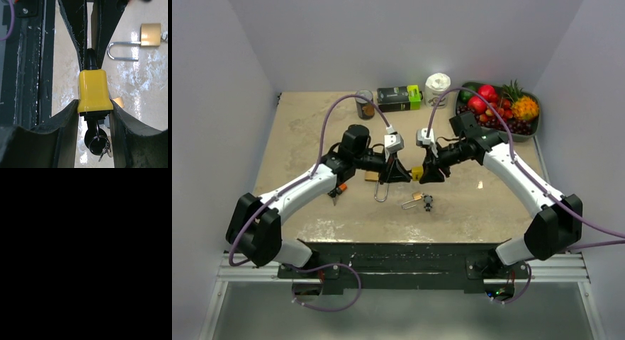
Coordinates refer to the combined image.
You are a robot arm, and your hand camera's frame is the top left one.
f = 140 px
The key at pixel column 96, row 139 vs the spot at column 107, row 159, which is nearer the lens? The key at pixel column 96, row 139.
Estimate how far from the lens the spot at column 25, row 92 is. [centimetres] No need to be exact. 39 cm.
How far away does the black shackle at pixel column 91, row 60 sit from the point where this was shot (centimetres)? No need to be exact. 13 cm.
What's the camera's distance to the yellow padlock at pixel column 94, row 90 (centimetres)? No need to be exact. 11 cm.
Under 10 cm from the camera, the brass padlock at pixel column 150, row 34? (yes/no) No.
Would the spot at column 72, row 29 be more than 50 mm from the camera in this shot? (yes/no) Yes.
